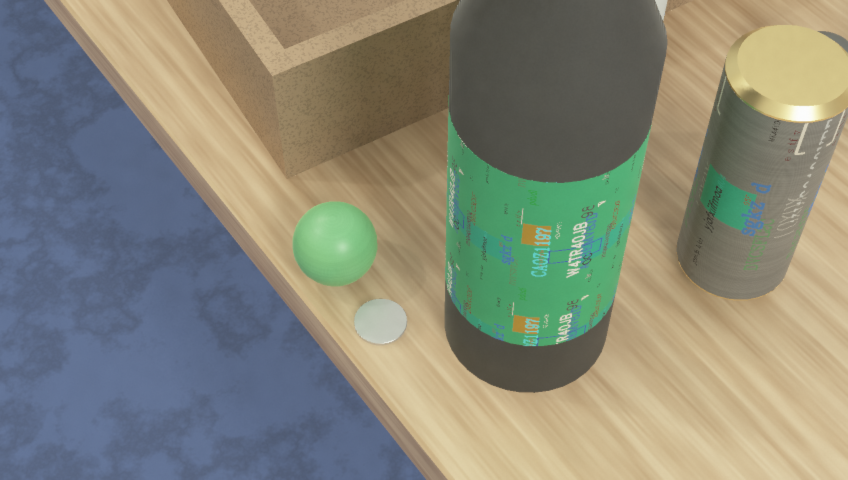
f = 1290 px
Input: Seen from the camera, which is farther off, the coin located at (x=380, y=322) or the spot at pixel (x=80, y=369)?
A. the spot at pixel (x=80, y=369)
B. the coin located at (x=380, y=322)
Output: A.
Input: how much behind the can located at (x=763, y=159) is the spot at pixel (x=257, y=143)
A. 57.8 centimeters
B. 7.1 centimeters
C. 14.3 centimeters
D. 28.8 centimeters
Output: C.
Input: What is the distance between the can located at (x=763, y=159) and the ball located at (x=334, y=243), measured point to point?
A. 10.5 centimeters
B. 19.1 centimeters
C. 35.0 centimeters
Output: B.
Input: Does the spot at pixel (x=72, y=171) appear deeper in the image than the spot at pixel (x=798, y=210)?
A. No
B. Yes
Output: B.
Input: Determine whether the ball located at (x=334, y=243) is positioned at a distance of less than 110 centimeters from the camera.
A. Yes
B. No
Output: A.
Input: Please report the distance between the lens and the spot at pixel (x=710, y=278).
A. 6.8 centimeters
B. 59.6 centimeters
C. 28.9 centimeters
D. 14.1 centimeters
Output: B.
